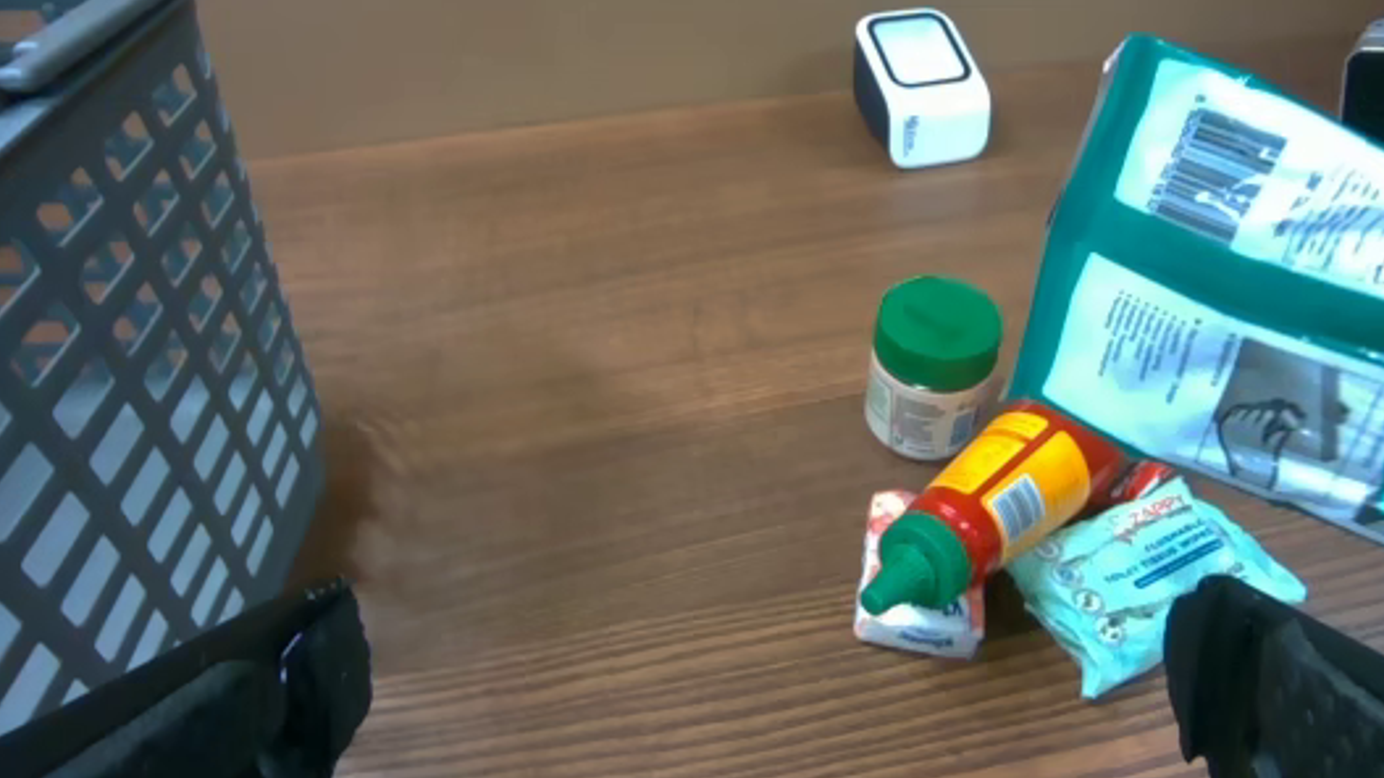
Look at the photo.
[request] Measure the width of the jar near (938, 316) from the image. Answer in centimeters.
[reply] Around 6.1 cm, I'd say.
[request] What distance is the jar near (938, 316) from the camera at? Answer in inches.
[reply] About 17.6 in from the camera.
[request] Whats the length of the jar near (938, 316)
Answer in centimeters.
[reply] Around 10.0 cm, longest side.
